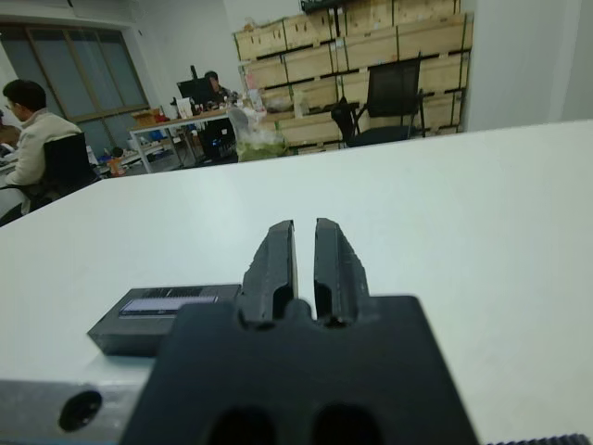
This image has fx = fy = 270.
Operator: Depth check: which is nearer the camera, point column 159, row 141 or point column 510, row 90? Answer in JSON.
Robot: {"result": "point column 510, row 90"}
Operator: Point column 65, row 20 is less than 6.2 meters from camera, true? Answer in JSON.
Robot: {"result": true}
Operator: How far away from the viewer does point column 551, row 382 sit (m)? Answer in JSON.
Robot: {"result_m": 0.15}
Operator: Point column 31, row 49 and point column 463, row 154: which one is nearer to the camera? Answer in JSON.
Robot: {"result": "point column 463, row 154"}
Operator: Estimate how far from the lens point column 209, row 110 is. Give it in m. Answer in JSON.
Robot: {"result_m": 3.26}
